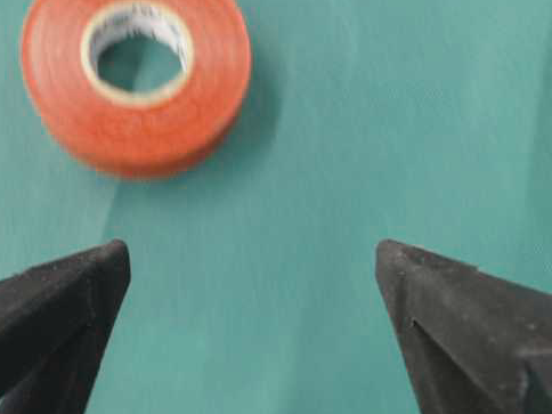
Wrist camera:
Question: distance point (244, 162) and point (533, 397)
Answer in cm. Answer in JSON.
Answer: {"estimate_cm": 18.4}

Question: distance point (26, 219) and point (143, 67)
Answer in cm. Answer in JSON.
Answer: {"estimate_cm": 6.7}

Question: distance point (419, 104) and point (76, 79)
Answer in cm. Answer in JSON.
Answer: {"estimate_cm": 12.1}

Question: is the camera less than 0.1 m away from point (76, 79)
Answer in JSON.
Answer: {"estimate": false}

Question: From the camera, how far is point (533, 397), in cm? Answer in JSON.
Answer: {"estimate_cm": 8.1}

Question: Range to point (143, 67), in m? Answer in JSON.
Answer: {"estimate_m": 0.262}

